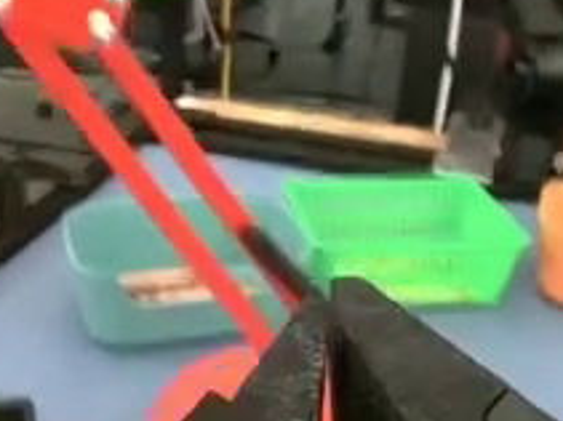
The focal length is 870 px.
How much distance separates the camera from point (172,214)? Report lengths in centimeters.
33.6 cm.
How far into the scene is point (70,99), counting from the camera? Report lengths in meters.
0.304 m.
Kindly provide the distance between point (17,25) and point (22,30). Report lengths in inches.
0.1 in.
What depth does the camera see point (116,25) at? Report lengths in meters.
0.295 m.
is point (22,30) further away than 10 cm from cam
Yes.
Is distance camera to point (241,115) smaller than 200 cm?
Yes.
